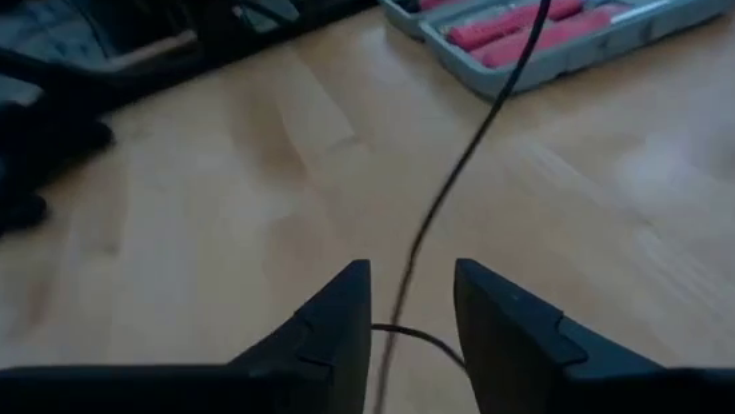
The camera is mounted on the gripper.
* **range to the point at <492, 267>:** 19.8 cm
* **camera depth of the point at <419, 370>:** 17.1 cm
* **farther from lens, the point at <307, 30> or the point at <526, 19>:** the point at <307, 30>
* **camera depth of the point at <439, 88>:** 32.3 cm
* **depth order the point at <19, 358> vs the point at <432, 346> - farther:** the point at <19, 358>
